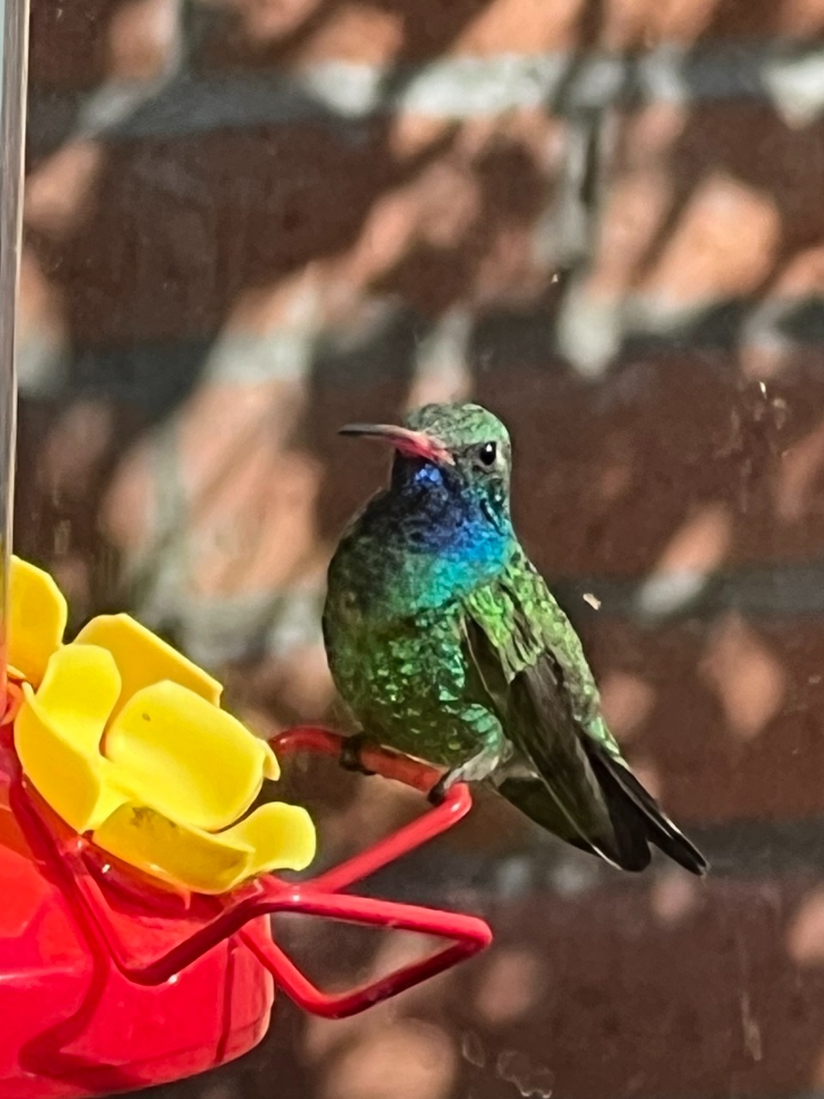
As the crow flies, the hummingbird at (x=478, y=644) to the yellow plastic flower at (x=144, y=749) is 6.7 centimeters.
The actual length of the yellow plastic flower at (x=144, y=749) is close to 6.0 centimeters.
